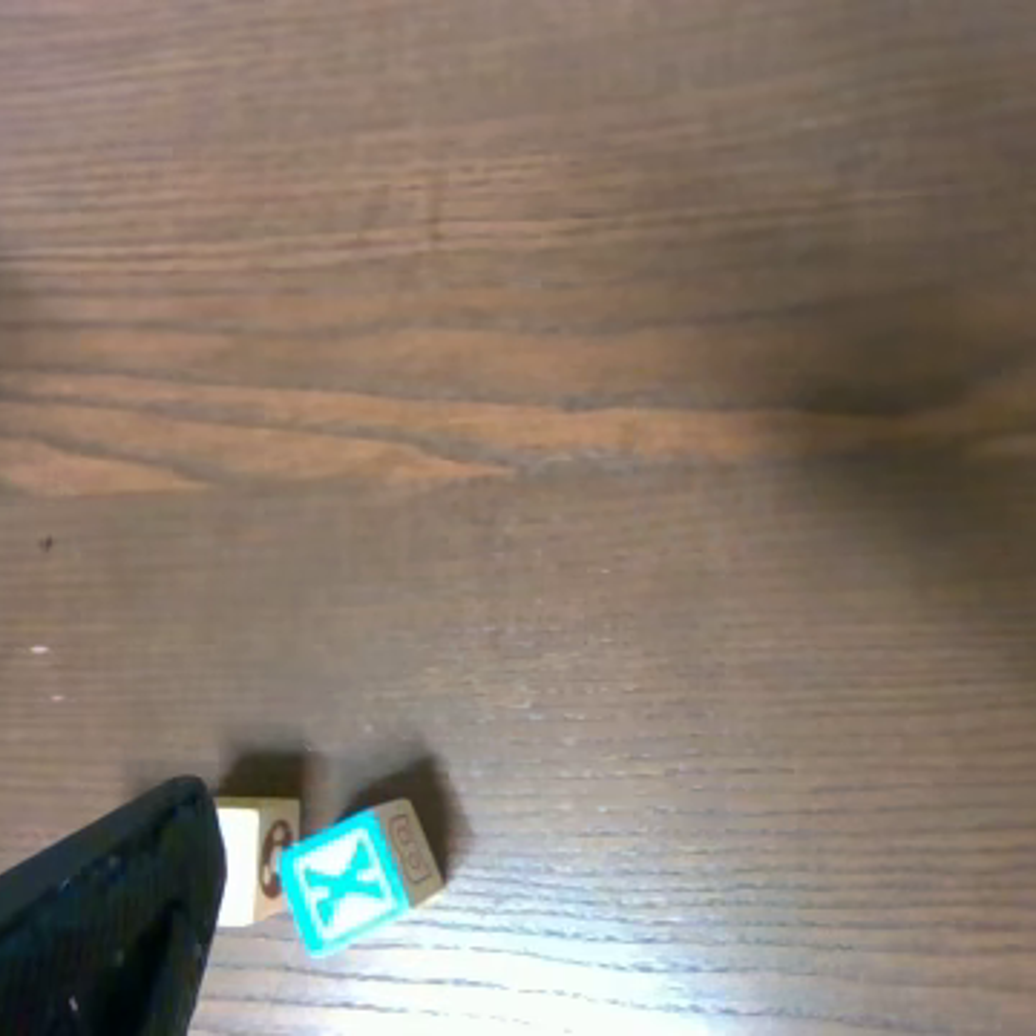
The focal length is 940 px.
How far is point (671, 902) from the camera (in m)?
0.266
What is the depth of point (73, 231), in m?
0.335
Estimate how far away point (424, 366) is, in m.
0.308
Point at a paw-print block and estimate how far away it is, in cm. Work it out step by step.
Location: (361, 876)
Edge pixels: (293, 908), (424, 843)
Apparent size = √((424 − 293)² + (908 − 843)²) = 146 px
Actual size ≈ 3.8 cm
Distance from the camera = focal length × actual size ÷ apparent size = 940 × 3.8 ÷ 146 = 24.5 cm
